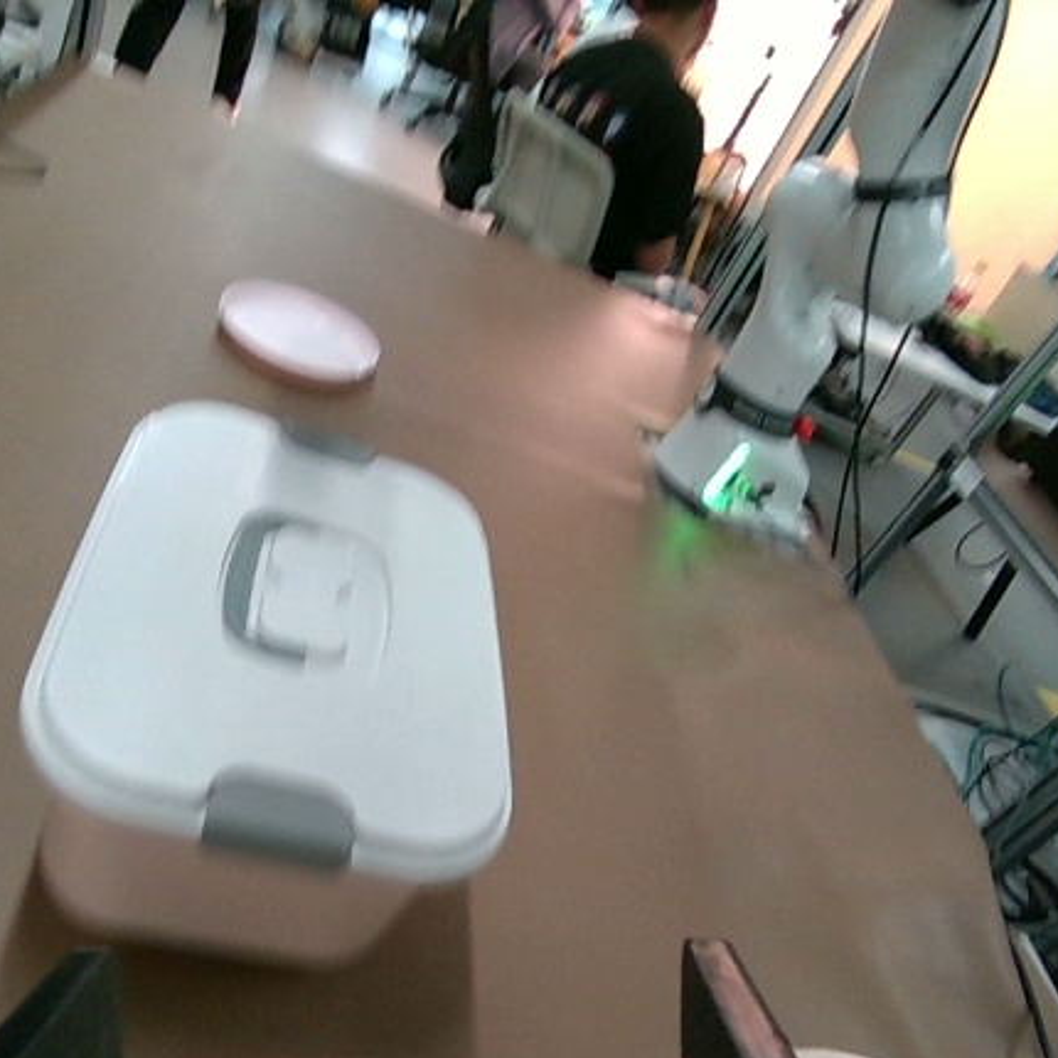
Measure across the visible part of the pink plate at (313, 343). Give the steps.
Real size ≈ 18.8 cm
Opposite edges: (221, 296), (373, 372)
Apparent size = √((373 - 221)² + (372 - 296)²) = 170 px
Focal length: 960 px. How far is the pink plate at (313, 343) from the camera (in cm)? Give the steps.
Distance from the camera = focal length × real size / apparent size = 960 × 18.8 / 170 = 106.2 cm
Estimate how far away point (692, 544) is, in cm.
112.4
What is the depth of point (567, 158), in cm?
228.1
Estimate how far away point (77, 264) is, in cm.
102.8
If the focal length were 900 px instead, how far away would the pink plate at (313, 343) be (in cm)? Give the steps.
Distance from the camera = focal length × real size / apparent size = 900 × 18.8 / 170 = 99.5 cm
